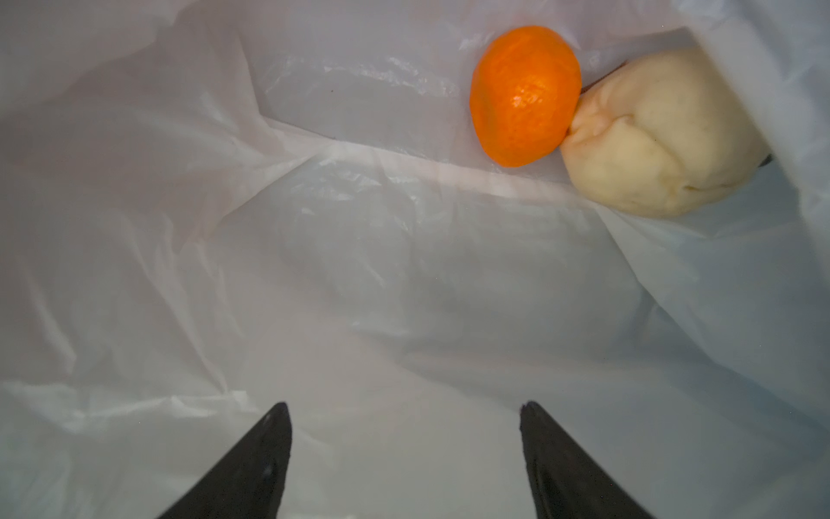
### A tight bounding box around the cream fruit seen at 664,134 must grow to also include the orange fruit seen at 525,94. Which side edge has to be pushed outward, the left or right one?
left

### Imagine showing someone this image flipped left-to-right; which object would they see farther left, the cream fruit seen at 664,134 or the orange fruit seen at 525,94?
the cream fruit

